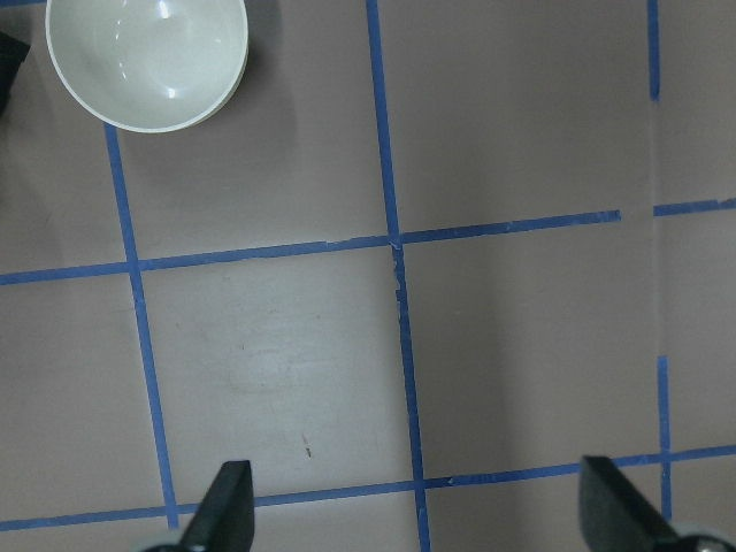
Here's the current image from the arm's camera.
Question: From where this photo was taken, how far away is the bowl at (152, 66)? I need it in inches. Format: JSON
Answer: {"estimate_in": 18.3}

Question: How far across, left or right, is the bowl from the jaws? I need it in inches. Format: JSON Count right as positive.
Answer: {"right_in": -8.1}

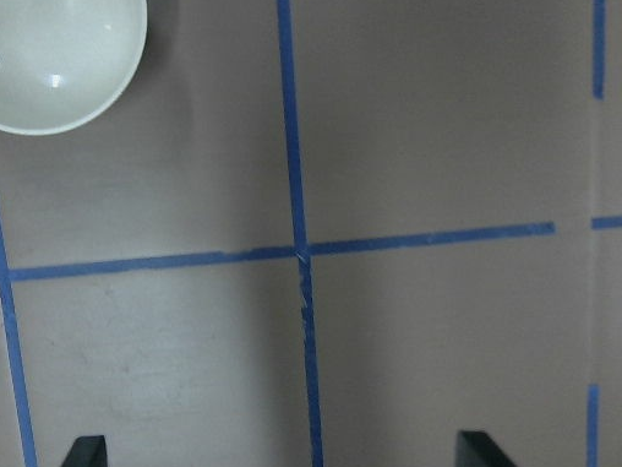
Question: From where this photo was taken, how far away is the bowl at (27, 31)? I need it in inches. Format: JSON
Answer: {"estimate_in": 16.7}

Question: How far across, left or right, is the bowl from the jaws? I need it in inches. Format: JSON Use signs: + is right.
Answer: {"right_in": -6.6}

